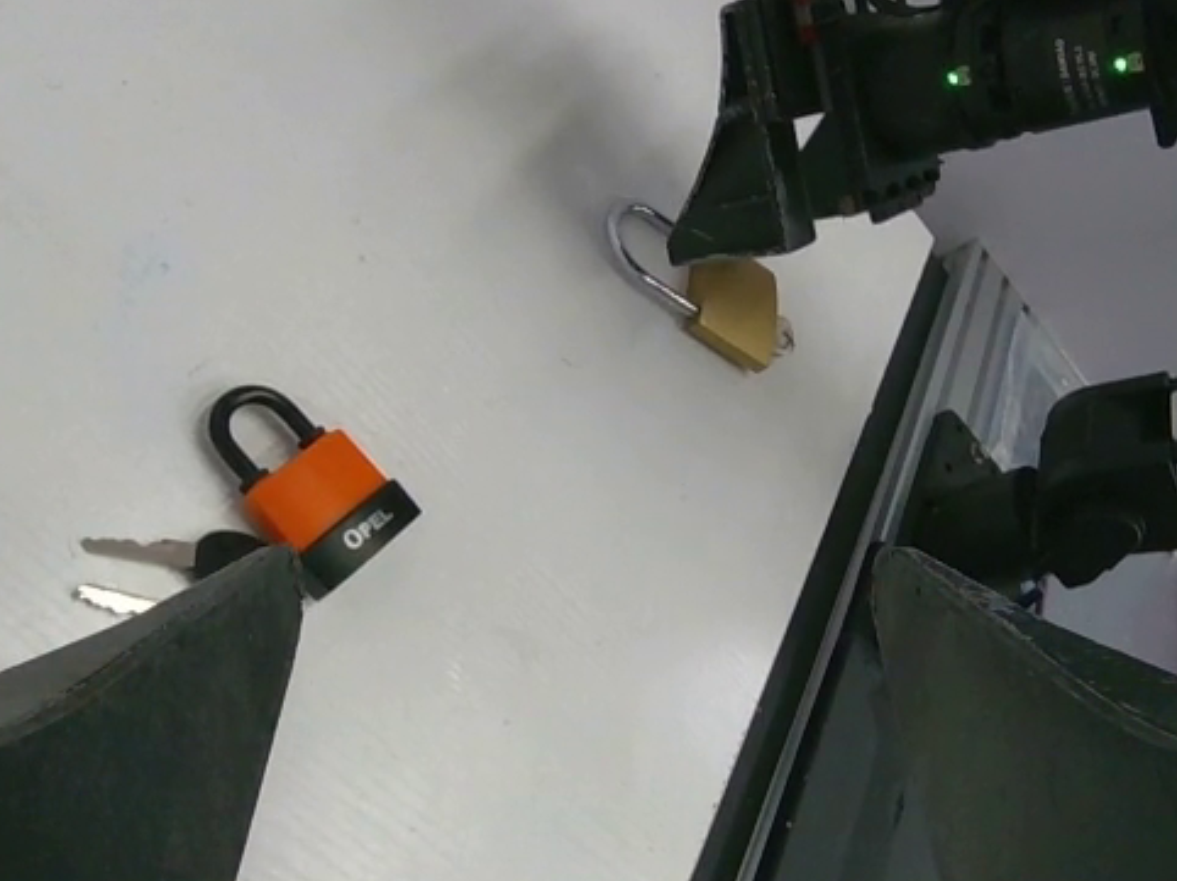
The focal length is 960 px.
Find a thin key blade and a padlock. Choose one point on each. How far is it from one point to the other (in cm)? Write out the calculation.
Thin key blade: pixel (169, 552), depth ~ 29.4 cm
Padlock: pixel (328, 506), depth ~ 31.1 cm
Difference across the image ~ 4.6 cm
Depth difference = 31.1 - 29.4 = 1.7 cm
Total distance = sqrt(difference across the image**2 + depth difference**2) = sqrt(4.6**2 + 1.7**2) = 4.9 cm
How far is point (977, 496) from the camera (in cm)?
53.4
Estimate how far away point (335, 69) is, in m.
0.40
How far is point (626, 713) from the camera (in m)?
0.39
